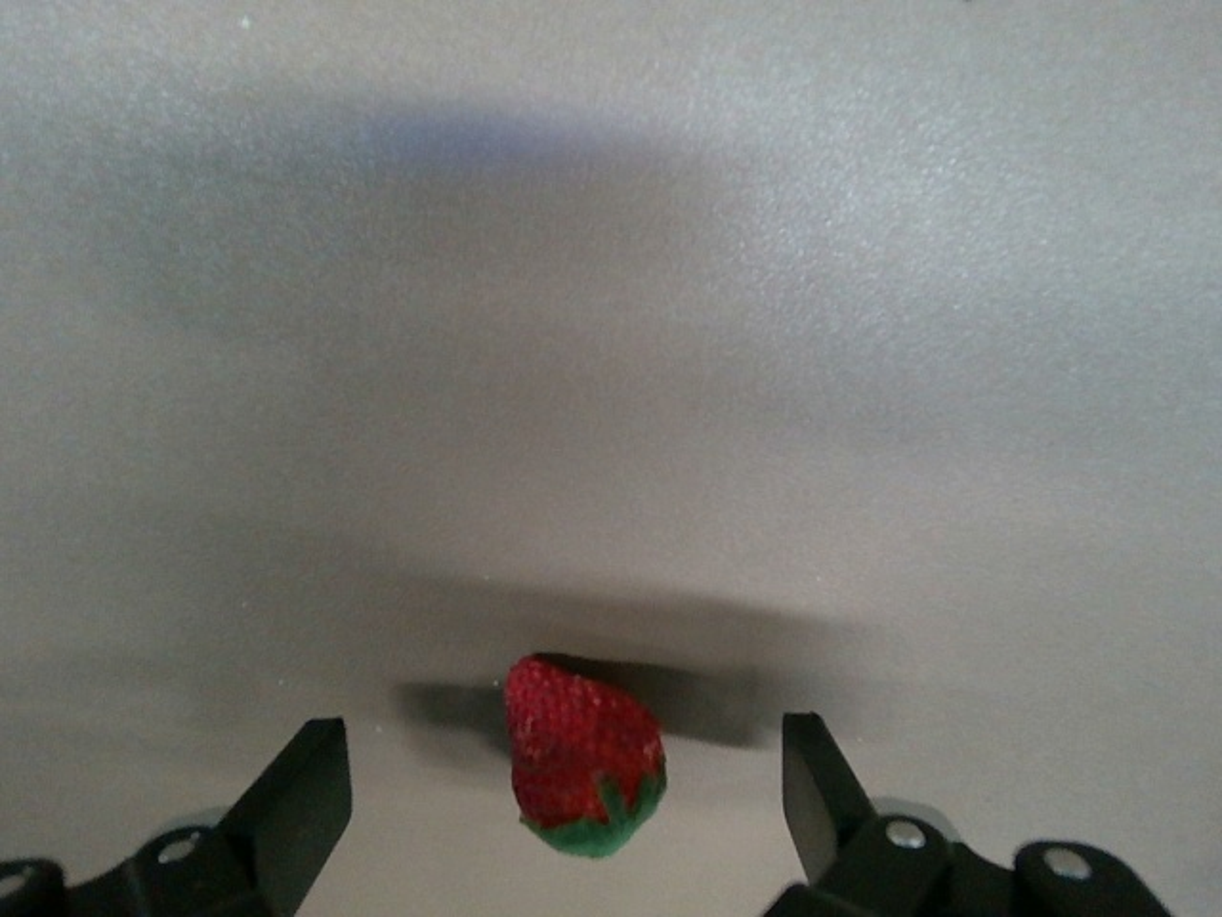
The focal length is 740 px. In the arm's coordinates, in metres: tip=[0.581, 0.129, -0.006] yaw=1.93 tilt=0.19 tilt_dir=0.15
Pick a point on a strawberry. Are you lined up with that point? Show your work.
Strawberry: at (583, 736)
Spot straight below the gripper: (566, 730)
Offset right in the picture ≈ 0.006 m
Offset up in the picture ≈ 0.018 m
Picture right, in the arm's axes = (cos(yaw), sin(yaw)) = (cos(1.93), sin(1.93)) = (-0.352, 0.936)
Picture up, in the arm's axes = (-sin(yaw), cos(yaw)) = (-0.936, -0.352)
Move = offset right × picture right + offset up × picture up = 0.006 × (-0.352, 0.936) + 0.018 × (-0.936, -0.352) = (-0.019, -0.001) m
New position = tip + move = (0.581, 0.129) + (-0.019, -0.001) = (0.562, 0.128) m
Distance to move = √((-0.019)² + (-0.001)²) = 0.019 m
Lined up (within 0.02 m)? 0.019 < 0.02, so yes
